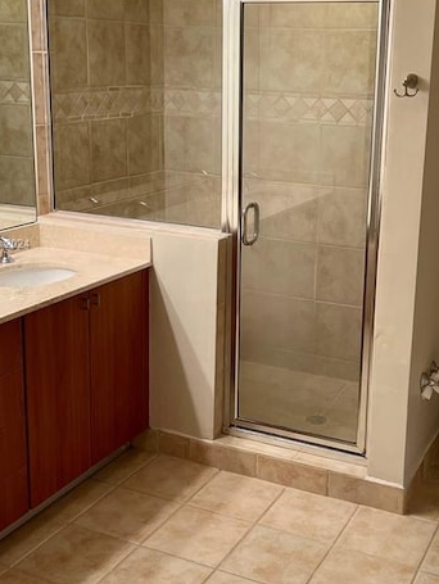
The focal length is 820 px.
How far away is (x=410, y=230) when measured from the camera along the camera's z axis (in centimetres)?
283

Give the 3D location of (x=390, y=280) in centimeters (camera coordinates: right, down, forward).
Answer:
(62, -4, 292)

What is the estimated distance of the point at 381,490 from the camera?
3136 millimetres

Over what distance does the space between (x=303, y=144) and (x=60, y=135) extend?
1.06 meters

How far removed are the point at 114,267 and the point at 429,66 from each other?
1.44m

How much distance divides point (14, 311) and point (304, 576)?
1.30 metres

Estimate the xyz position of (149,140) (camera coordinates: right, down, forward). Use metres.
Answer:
(-0.34, -0.73, 3.94)

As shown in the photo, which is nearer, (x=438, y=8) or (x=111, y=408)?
(x=438, y=8)

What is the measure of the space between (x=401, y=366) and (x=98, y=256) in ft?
4.37

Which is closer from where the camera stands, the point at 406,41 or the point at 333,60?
the point at 406,41

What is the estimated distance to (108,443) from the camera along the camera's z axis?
3.37 meters

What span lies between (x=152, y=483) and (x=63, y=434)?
483mm

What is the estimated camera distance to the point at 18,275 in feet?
10.8

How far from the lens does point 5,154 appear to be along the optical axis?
3358mm

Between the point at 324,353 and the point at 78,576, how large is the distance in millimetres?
1427

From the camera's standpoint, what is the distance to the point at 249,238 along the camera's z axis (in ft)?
11.3

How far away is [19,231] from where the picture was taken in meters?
3.46

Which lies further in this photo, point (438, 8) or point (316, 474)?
point (316, 474)

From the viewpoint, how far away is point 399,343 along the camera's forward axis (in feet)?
9.73

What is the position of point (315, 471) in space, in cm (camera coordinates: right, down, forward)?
(38, 71, 325)

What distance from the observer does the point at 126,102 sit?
3.92m
